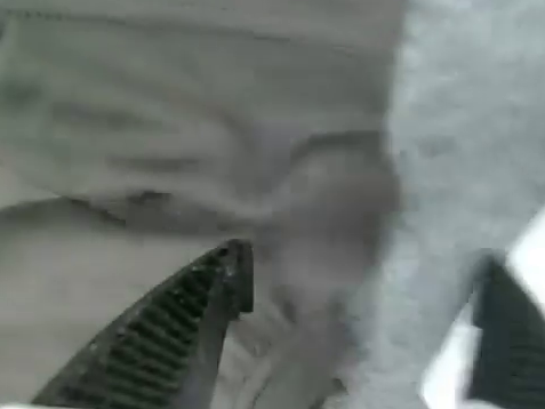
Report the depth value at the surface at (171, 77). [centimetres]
approximately 13.9 centimetres
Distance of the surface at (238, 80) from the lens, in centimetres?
approximately 13.8 centimetres
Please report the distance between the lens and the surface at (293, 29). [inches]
approximately 5.2 inches
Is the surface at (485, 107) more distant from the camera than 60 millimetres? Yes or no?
yes
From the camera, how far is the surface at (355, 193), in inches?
approximately 6.0 inches
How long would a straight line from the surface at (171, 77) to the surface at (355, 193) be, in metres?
approximately 0.062 metres
